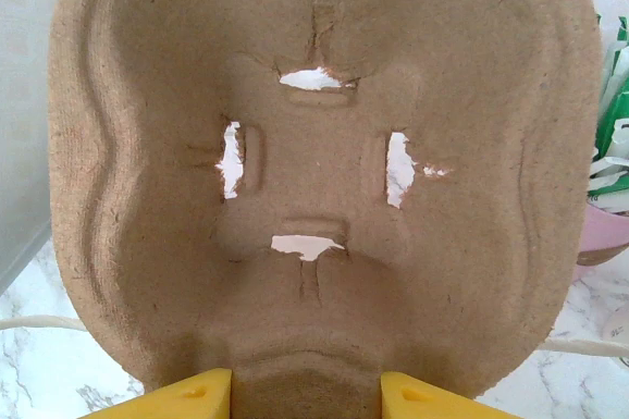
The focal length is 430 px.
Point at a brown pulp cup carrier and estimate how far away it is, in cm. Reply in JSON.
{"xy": [472, 59], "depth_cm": 9.0}
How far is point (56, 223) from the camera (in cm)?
8.2
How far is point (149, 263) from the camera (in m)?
0.092
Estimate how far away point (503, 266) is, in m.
0.087
